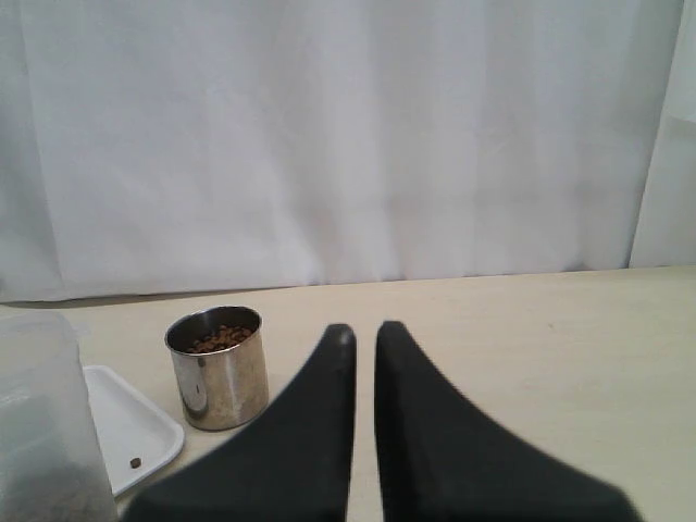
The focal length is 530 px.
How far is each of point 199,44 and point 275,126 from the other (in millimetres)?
128

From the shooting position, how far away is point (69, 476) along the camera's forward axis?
0.974 feet

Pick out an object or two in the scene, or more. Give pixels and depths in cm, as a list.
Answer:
- tray [131,420]: 48.8 cm
- full mug [218,369]: 44.6 cm

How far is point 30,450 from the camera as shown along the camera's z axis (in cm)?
27.4

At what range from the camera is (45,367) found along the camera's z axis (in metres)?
0.278

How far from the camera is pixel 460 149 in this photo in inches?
26.99

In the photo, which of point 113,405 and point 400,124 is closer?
point 113,405

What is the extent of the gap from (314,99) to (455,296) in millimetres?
308

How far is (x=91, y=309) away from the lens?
718 mm

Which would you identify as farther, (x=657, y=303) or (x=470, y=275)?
(x=470, y=275)

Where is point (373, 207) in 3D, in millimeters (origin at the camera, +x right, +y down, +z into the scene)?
(36, -43, 715)

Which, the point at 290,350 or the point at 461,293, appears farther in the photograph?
the point at 461,293

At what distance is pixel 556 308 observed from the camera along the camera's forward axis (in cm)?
65.1

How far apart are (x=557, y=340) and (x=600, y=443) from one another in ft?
0.524

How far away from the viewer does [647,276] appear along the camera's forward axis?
0.721 meters

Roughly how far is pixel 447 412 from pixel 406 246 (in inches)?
26.10

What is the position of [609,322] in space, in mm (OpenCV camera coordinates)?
(298, 94, 613)

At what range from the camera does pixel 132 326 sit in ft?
2.185
